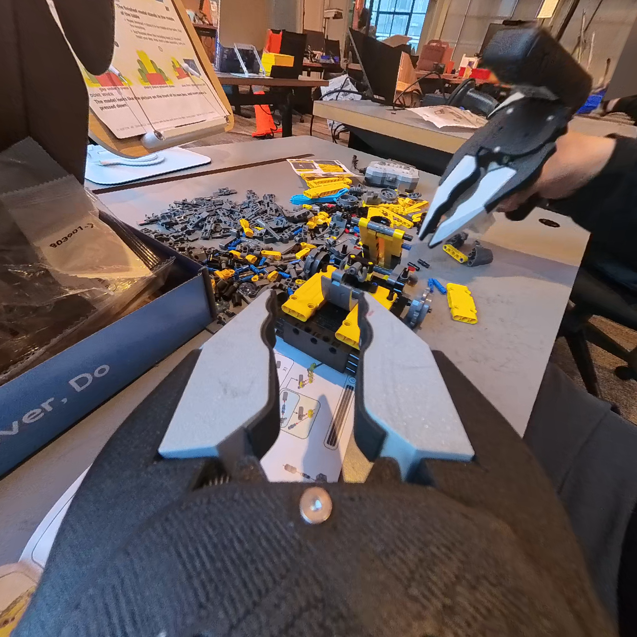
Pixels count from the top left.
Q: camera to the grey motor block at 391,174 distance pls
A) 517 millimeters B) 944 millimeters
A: A) 517 millimeters
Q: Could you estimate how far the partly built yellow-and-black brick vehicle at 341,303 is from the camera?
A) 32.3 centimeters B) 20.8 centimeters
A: B) 20.8 centimeters
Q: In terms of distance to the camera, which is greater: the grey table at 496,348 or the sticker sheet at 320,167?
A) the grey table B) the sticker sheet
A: B) the sticker sheet
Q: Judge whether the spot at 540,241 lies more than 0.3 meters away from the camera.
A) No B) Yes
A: B) Yes
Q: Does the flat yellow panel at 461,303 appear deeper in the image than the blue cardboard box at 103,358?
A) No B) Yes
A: B) Yes
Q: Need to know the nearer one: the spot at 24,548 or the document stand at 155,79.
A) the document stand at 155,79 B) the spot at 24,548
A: B) the spot at 24,548
